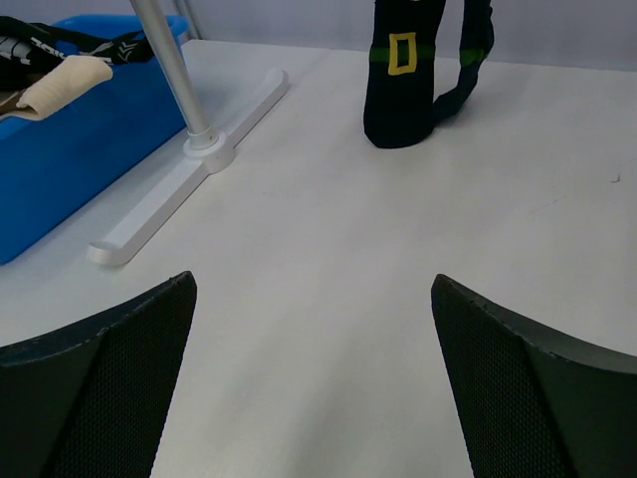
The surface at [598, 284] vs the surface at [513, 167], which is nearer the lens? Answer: The surface at [598, 284].
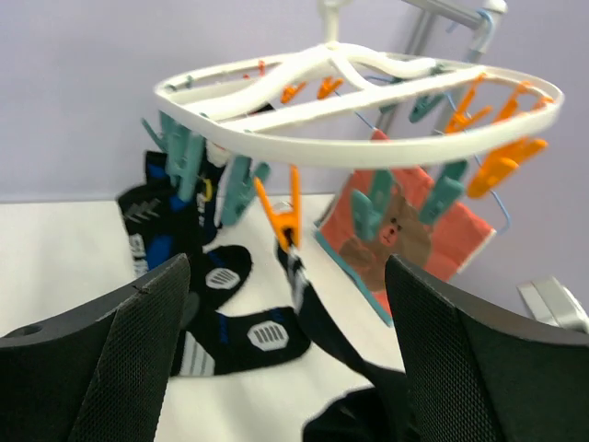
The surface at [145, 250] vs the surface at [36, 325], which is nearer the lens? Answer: The surface at [36, 325].
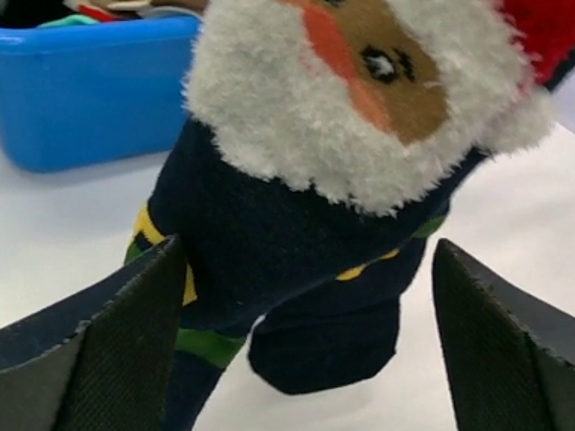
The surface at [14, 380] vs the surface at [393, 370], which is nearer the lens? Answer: The surface at [14, 380].
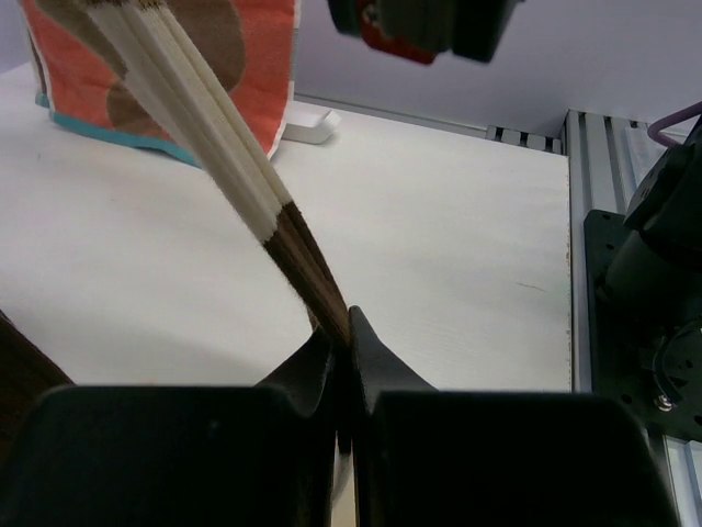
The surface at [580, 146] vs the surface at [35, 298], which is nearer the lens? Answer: The surface at [35, 298].
